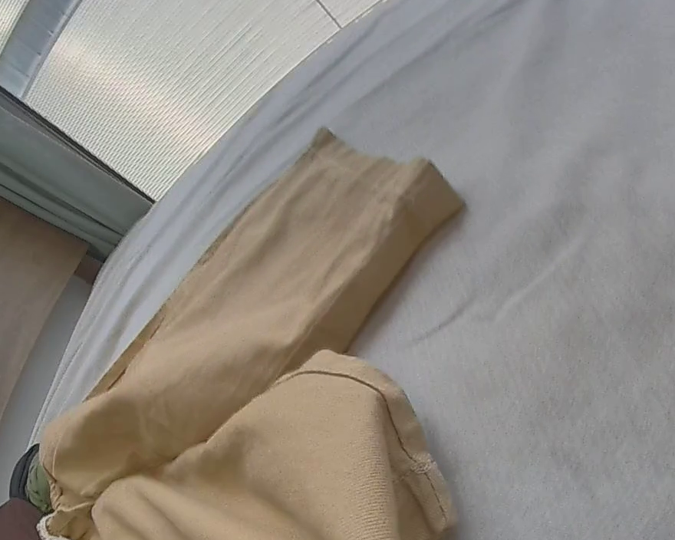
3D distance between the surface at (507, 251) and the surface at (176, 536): 18.3 cm
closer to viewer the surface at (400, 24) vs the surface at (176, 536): the surface at (176, 536)
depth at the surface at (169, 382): 20.4 cm
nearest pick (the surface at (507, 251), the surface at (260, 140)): the surface at (507, 251)
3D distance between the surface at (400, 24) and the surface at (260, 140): 26.1 cm
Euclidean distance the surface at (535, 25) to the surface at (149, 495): 39.1 cm
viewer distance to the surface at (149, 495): 16.6 cm
